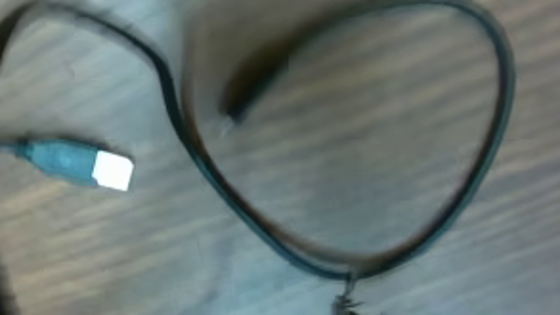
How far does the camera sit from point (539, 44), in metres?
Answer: 0.243 metres
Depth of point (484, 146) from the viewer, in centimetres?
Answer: 25.5 centimetres
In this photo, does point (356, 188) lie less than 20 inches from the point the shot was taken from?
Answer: Yes
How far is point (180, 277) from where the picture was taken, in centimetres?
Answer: 26.8 centimetres
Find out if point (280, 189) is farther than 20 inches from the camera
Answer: No
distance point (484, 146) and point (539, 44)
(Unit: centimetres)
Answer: 4.2 centimetres
